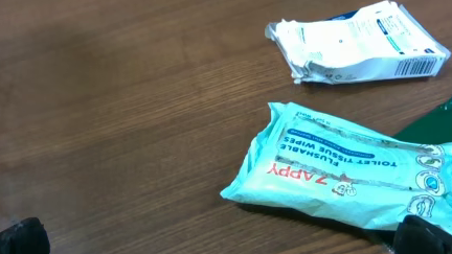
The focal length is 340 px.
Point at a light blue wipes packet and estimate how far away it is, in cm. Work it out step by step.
Location: (325, 168)
Edges: (348, 224), (368, 130)
Size in the image = √((368 - 348)² + (224 - 130)²) = 96 px
Physical size ≈ 5.6 cm
Depth = focal length · physical size / size in the image = 340 · 5.6 / 96 = 19.8 cm
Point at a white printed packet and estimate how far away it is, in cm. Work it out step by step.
Location: (370, 45)
Edges: (279, 48), (430, 36)
Size in the image = √((430 - 279)² + (48 - 36)²) = 151 px
Physical size ≈ 11.6 cm
Depth = focal length · physical size / size in the image = 340 · 11.6 / 151 = 26.1 cm
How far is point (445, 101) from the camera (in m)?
0.245
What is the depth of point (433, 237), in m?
0.079
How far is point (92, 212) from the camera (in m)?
0.219
